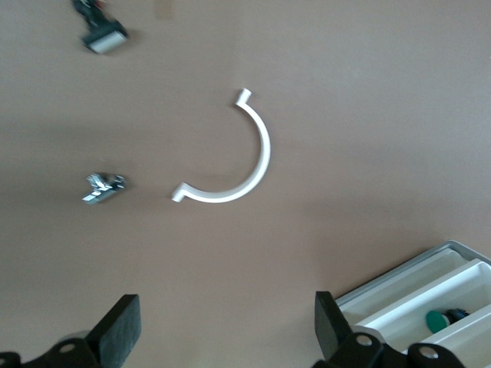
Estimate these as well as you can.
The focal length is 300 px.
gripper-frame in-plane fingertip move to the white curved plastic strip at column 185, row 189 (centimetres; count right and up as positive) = -8.4, 3.4
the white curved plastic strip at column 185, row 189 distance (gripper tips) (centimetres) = 29.9
